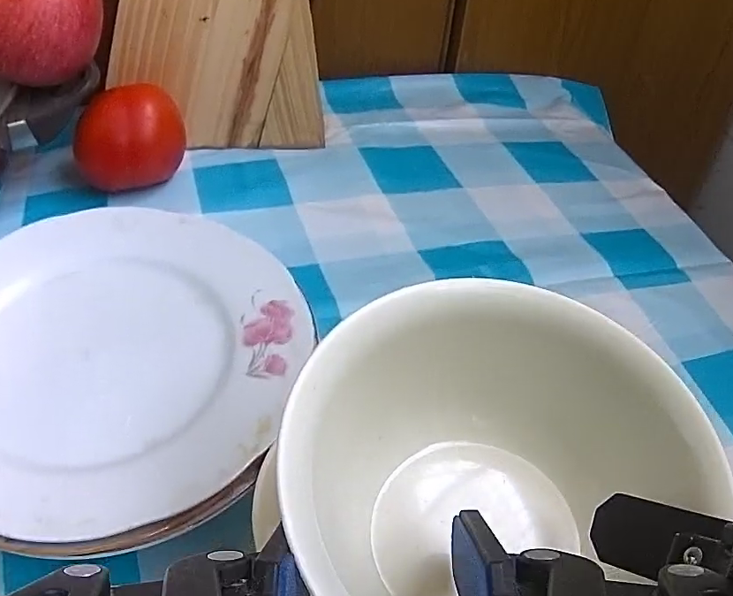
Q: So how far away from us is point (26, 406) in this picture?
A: 8.9 inches
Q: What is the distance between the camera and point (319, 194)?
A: 15.9 inches
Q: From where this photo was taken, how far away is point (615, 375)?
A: 6.6 inches
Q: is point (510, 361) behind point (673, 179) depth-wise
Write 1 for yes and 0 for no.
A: 0
